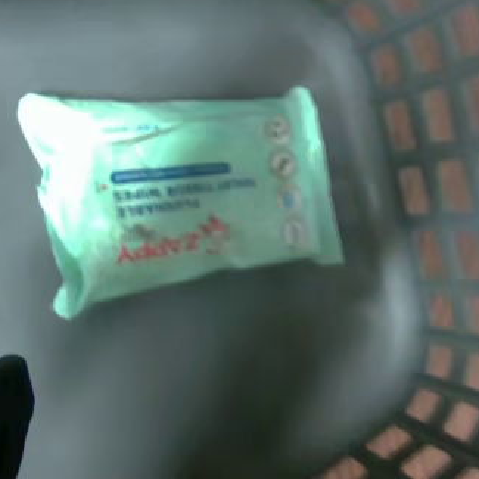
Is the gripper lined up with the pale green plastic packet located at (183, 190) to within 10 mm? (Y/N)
N.
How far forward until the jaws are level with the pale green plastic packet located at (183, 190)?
10 cm.
